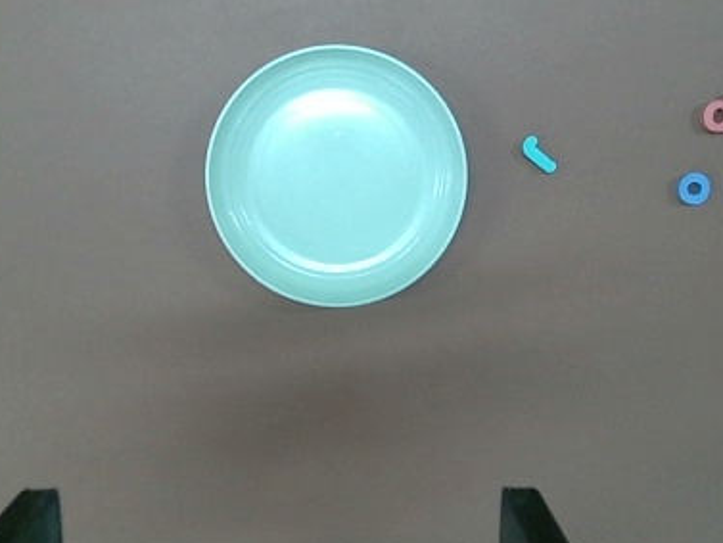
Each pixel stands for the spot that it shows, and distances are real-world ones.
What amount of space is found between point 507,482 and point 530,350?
0.114 m

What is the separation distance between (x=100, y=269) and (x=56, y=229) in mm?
47

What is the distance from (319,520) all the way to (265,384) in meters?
0.126

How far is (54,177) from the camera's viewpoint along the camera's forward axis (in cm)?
57.3

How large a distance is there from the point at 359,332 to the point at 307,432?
9.4 centimetres

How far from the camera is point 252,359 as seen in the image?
0.607 meters

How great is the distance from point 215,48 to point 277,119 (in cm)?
7.2

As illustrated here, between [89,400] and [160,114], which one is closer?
[160,114]

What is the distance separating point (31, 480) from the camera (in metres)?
0.619

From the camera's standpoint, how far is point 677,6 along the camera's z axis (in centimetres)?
56.7

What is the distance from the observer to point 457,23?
563mm

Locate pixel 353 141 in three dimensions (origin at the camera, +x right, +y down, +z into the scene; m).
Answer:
(-0.006, -0.102, 0.572)

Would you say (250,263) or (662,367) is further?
(662,367)

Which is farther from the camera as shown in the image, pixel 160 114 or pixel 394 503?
pixel 394 503

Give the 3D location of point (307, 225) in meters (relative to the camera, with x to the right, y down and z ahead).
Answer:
(-0.043, -0.037, 0.582)

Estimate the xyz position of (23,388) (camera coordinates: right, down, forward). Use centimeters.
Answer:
(-27.8, 9.6, 60.4)

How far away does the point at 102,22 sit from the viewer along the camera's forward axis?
1.810ft

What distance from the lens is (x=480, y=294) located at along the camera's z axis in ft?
1.981

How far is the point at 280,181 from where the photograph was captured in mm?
575

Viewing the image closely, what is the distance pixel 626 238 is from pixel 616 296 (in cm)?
4.7

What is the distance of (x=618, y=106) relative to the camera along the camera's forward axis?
0.580 metres
